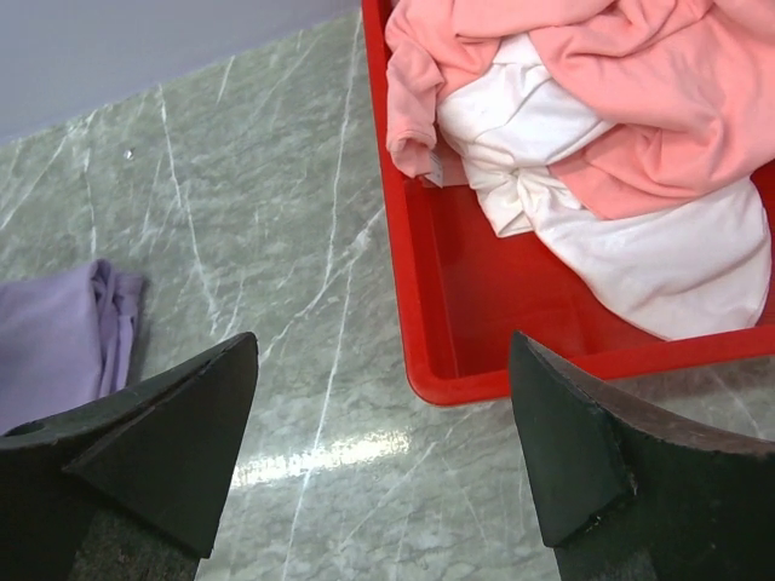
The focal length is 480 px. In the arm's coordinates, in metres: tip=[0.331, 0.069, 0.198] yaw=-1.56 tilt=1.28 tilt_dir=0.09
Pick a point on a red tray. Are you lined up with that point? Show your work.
Red tray: pixel (472, 287)
Where the gripper would land if lowered straight down: (446, 403)
Error right in the picture ~ 0.008 m
Error up in the picture ~ 0.094 m
Picture right, in the arm's axes = (cos(yaw), sin(yaw)) = (cos(-1.56), sin(-1.56)) = (0.011, -1.000)
Picture up, in the arm's axes = (-sin(yaw), cos(yaw)) = (1.000, 0.011)
Move = error right * picture right + error up * picture up = 0.008 * (0.011, -1.000) + 0.094 * (1.000, 0.011) = (0.094, -0.007) m
New position = tip + move = (0.331, 0.069) + (0.094, -0.007) = (0.425, 0.062) m
Length of the move = sqrt(0.094**2 + (-0.007)**2) = 0.094 m
Lined up (within 0.02 m)? 0.094 >= 0.02, so no
